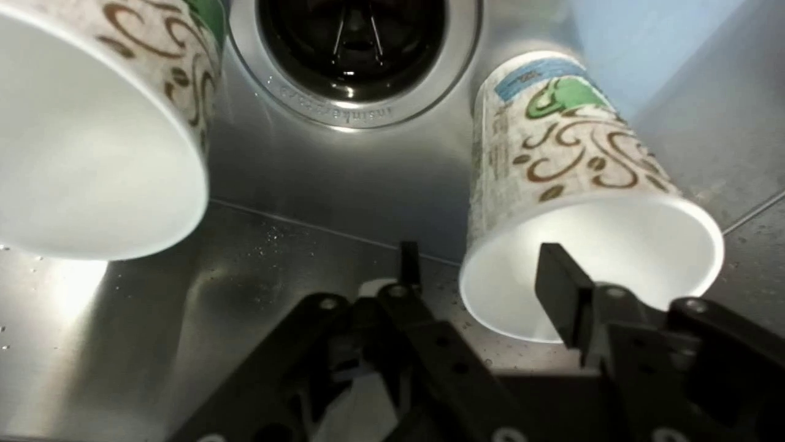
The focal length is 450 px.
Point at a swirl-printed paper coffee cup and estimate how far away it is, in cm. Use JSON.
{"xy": [573, 188], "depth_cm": 13.4}
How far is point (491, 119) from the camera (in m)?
0.195
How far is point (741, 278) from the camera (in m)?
0.342
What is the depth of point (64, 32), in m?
0.093
